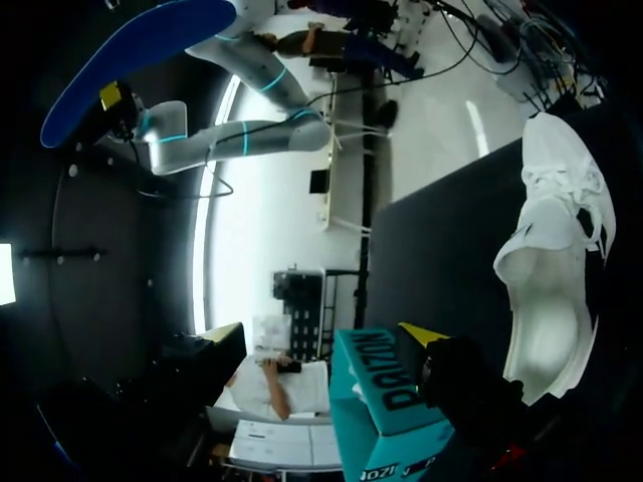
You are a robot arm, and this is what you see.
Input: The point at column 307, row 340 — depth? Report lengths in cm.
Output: 272.8 centimetres.
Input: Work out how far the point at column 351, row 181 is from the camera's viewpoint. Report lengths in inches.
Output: 126.6 inches.
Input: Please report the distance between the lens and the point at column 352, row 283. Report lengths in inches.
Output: 122.6 inches.
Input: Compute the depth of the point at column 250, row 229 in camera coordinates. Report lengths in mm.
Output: 3018 millimetres.
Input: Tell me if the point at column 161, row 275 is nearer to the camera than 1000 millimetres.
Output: No.
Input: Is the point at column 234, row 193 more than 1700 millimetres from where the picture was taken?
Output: Yes.
